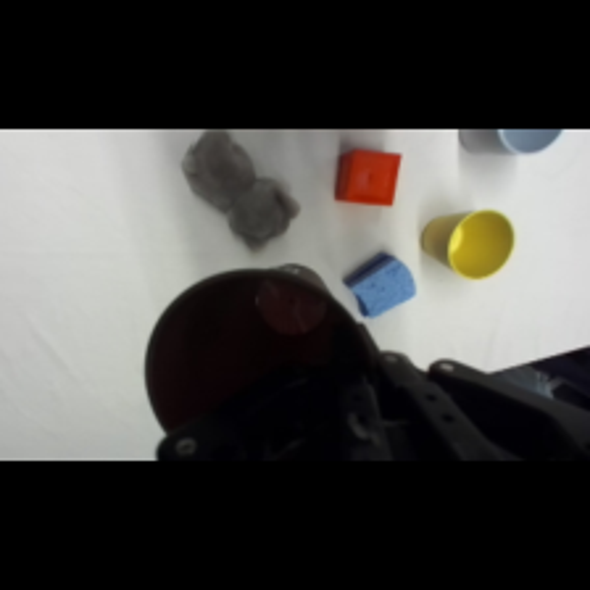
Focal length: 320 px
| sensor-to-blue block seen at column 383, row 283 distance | 40.2 cm |
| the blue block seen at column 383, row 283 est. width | 7.2 cm |
